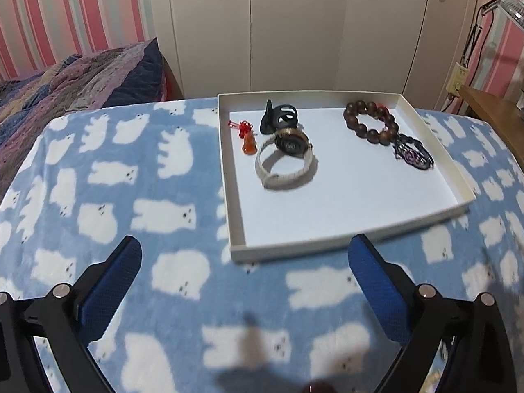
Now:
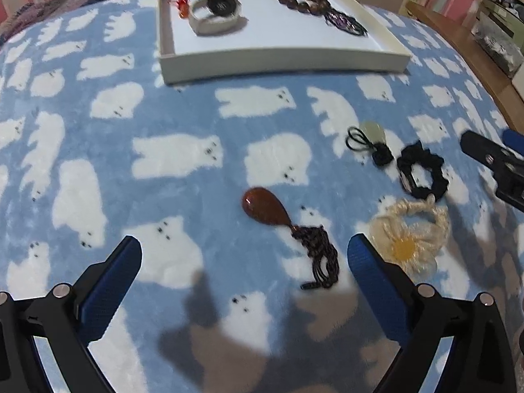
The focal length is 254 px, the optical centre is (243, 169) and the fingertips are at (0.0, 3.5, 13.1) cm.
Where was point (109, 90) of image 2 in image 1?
[170, 256]
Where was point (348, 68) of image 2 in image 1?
[415, 228]
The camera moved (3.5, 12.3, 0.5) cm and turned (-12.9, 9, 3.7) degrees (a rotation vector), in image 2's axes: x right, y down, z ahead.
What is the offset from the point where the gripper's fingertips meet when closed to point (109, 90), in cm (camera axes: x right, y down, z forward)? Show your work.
Match in image 1: (170, 256)
Lens distortion: too large to triangulate
Depth ≈ 23.0 cm
Right of the camera ≈ -14.1 cm
Down from the camera ≈ -8.2 cm
Offset = (right, down, depth) - fingertips = (-14.1, -8.2, 23.0) - (0.0, 3.5, 13.1) = (-14.1, -11.7, 9.9) cm
Would the fingertips close on that exact spot? no
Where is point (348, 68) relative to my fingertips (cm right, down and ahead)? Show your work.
Match in image 1: (415, 228)
Lens distortion: too large to triangulate
Depth ≈ 27.5 cm
Right of the camera ≈ 12.9 cm
Down from the camera ≈ -12.4 cm
Offset = (right, down, depth) - fingertips = (12.9, -12.4, 27.5) - (0.0, 3.5, 13.1) = (12.9, -15.9, 14.4) cm
Would the fingertips close on that exact spot? no
